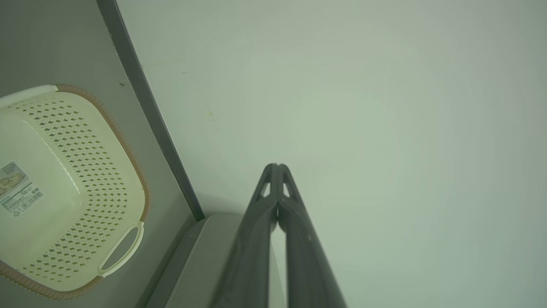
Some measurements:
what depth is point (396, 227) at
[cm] 74.6 cm
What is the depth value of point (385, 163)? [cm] 61.7 cm
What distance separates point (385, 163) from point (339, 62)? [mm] 322 mm
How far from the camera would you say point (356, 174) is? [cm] 65.3 cm
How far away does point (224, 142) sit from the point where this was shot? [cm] 65.6 cm
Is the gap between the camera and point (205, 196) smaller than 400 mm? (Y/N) N
